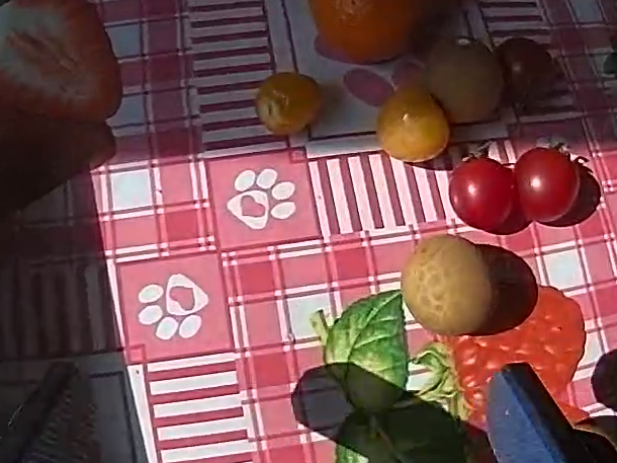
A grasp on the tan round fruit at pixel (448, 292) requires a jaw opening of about 2.4 centimeters.
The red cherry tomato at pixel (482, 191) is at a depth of 17.4 centimeters.
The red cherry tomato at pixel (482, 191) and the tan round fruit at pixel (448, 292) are 3.6 centimeters apart.
